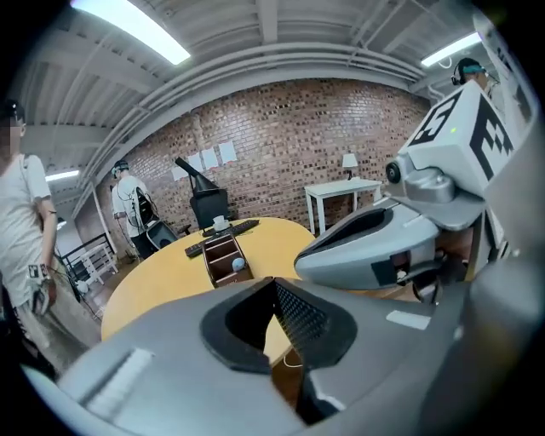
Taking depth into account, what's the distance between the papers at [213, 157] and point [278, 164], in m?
It comes to 0.99m.
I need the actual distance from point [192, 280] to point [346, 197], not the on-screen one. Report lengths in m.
The distance is about 2.15m.
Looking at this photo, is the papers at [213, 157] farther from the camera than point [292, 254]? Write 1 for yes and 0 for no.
1
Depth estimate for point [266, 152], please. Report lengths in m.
It's roughly 1.71m from the lens.
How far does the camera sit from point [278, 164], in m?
Somewhere near 1.76m.
